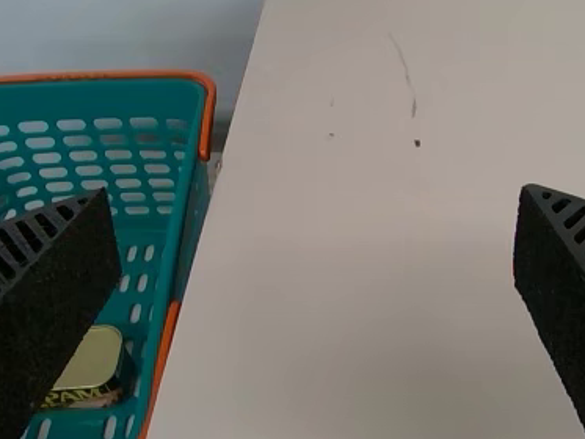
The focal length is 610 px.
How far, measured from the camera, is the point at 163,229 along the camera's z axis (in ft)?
2.187

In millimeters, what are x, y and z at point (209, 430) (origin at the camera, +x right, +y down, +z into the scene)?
(-38, 99, 296)

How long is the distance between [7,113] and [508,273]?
463 millimetres

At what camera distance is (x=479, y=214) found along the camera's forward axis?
36.2 cm

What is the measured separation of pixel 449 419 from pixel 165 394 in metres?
0.138

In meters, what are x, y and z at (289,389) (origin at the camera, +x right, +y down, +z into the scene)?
(-0.001, 0.083, 0.304)

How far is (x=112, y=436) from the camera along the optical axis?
52.9 cm

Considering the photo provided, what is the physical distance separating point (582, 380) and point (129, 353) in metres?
0.528

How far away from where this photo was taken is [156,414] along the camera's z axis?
11.92 inches

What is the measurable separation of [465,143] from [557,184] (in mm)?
66

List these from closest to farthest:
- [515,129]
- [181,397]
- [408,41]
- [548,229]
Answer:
[548,229], [181,397], [515,129], [408,41]

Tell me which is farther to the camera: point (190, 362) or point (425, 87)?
point (425, 87)

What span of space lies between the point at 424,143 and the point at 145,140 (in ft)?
0.971

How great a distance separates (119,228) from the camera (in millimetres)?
671

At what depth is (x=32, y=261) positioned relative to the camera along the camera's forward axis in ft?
0.344

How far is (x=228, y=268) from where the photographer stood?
0.353 metres

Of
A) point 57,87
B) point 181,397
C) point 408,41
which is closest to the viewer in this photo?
point 181,397

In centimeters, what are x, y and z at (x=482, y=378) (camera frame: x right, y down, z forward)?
(9.4, 7.9, 29.7)

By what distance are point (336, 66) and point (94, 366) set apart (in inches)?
12.17

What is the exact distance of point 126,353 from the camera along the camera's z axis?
547mm

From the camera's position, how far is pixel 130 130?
0.582m

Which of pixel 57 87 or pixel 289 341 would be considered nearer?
pixel 289 341

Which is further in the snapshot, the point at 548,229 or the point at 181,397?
the point at 181,397
